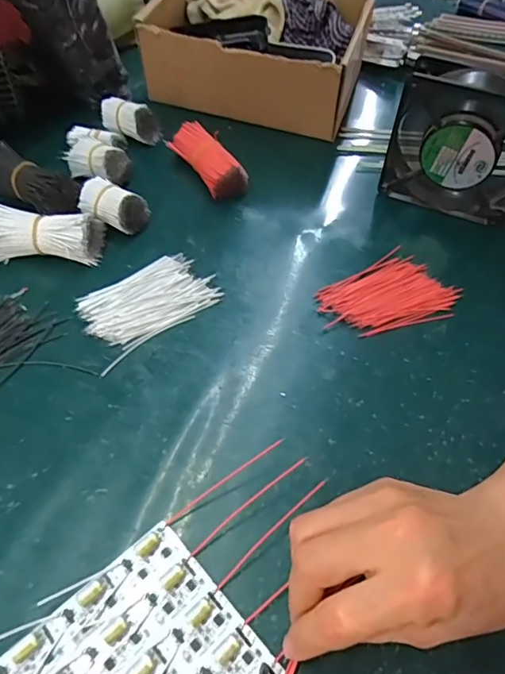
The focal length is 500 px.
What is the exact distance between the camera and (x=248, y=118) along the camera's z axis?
1.700 feet

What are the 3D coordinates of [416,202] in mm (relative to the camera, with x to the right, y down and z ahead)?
(156, -127, 463)

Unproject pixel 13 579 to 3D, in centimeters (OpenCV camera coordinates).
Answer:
(-12.6, 12.8, 27.6)

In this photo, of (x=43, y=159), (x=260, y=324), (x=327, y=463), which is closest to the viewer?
(x=327, y=463)

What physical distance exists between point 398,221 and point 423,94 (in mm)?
116

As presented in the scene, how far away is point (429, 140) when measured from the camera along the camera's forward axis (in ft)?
1.330

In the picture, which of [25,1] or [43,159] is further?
[43,159]

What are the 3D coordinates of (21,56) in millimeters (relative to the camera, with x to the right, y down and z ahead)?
(-220, -267, 476)

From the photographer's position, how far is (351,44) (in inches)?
21.01

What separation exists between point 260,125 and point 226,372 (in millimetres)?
301

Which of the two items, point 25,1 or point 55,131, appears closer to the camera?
point 25,1

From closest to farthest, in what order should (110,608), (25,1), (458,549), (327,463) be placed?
(458,549) < (110,608) < (327,463) < (25,1)

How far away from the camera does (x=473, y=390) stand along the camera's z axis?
13.72 inches

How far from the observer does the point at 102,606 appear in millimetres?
268

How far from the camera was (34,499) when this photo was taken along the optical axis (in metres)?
0.301

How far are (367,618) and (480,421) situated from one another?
174 millimetres

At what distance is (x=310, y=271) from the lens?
0.410 m

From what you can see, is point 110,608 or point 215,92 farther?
point 215,92

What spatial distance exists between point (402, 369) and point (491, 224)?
18.8 centimetres

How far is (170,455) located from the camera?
0.320m

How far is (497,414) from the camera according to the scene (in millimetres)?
339

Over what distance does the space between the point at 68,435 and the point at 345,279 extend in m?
0.237

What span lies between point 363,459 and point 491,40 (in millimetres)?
652
